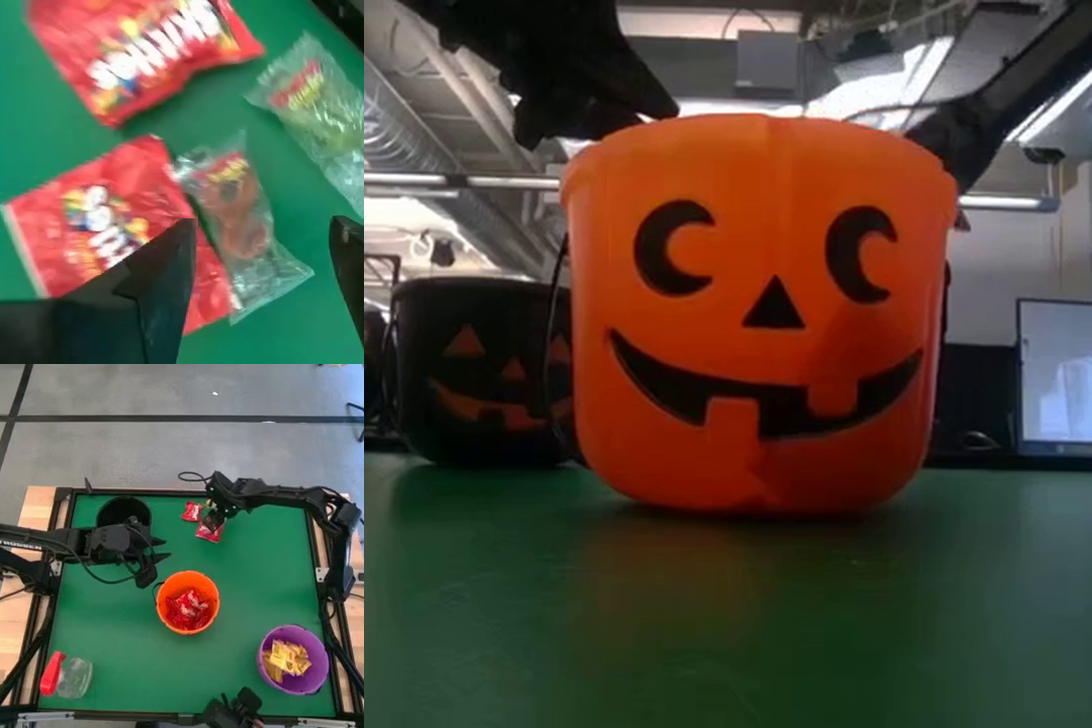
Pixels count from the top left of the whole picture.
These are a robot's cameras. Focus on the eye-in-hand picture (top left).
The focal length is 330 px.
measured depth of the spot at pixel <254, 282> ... 0.136 m
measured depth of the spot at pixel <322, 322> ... 0.138 m
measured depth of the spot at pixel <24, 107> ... 0.153 m
